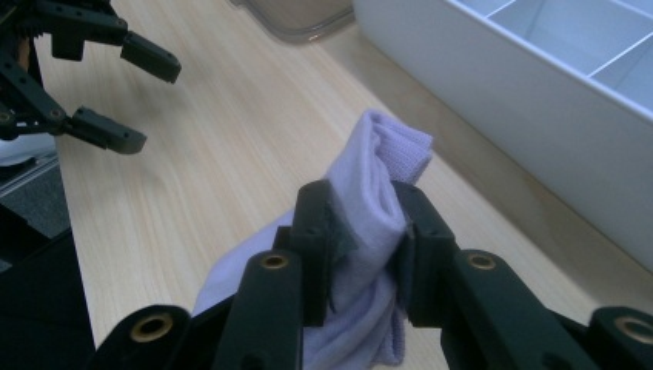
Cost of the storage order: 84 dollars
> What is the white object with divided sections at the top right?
A compartment box
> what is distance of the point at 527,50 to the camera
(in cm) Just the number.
13.8
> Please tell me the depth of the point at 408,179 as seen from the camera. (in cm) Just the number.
10.2
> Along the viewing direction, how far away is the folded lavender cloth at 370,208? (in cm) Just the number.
8.0
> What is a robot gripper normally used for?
It is used to grasp, hold and move objects.
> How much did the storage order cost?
The storage order cost 84 dollars.
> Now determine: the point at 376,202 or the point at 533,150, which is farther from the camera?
point at 533,150
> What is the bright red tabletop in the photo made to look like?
The tabletop is not bright red; it is a pale, light wood colour.
